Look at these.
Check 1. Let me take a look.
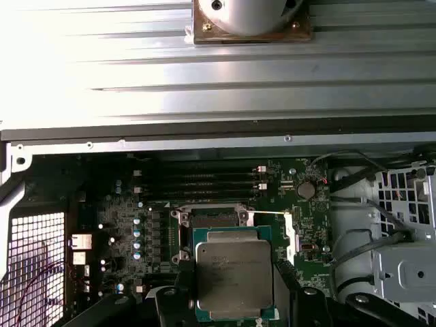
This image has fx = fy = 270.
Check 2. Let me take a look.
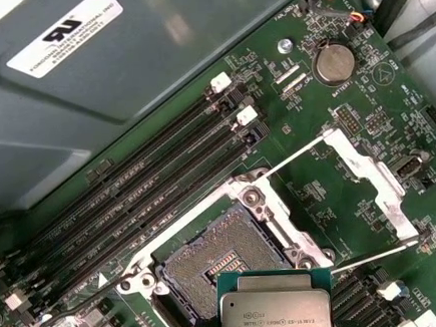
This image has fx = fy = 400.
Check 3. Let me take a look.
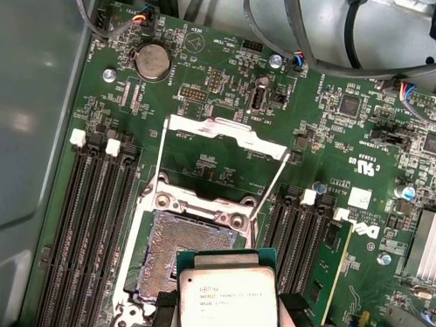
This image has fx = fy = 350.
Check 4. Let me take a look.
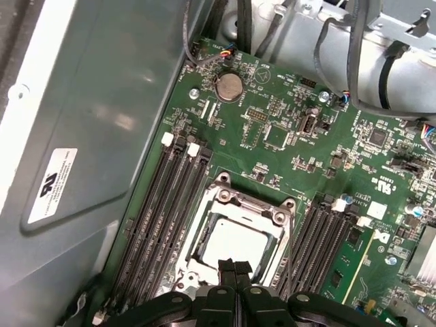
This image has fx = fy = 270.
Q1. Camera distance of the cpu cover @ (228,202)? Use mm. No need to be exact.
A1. Along the camera's viewing axis, the cpu cover @ (228,202) is 208 mm out.

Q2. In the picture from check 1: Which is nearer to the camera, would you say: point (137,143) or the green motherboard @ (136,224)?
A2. Out of point (137,143) and the green motherboard @ (136,224), closest to the camera is point (137,143).

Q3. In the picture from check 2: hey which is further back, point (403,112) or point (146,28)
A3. Of the pair point (403,112) and point (146,28), the one farther out is point (403,112).

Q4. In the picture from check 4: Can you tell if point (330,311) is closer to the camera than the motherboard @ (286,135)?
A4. yep

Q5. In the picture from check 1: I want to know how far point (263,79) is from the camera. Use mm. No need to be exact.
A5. The z-distance from the camera to point (263,79) is 357 mm.

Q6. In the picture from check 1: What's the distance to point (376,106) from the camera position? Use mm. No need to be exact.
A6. Seen from the camera, point (376,106) lies at a depth of 351 mm.

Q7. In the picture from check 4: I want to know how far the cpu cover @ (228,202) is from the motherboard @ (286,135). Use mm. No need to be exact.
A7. A straight line from the cpu cover @ (228,202) to the motherboard @ (286,135) would be 69 mm long.

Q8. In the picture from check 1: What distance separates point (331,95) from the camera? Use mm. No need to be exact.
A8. In camera coordinates, point (331,95) has a depth of 353 mm.

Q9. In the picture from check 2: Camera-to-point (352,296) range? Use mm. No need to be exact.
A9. Relative to the camera, point (352,296) sits at a depth of 203 mm.

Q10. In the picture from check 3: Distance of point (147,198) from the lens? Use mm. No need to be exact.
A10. The range from the camera to point (147,198) is 206 mm.

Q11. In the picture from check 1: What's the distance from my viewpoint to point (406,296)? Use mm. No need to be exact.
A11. Along the camera's viewing axis, point (406,296) is 238 mm out.

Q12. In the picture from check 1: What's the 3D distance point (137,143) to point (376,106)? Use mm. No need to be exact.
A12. The direct distance between point (137,143) and point (376,106) works out to 317 mm.

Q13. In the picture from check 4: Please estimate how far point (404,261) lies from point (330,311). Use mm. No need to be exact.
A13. Measured in 3D, the distance from point (404,261) to point (330,311) is 161 mm.

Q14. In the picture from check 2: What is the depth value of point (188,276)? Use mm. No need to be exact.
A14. The estimated depth of point (188,276) from the camera is 211 mm.

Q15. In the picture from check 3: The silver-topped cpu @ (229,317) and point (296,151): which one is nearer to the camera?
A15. Between the silver-topped cpu @ (229,317) and point (296,151), the lens is nearest to the silver-topped cpu @ (229,317).

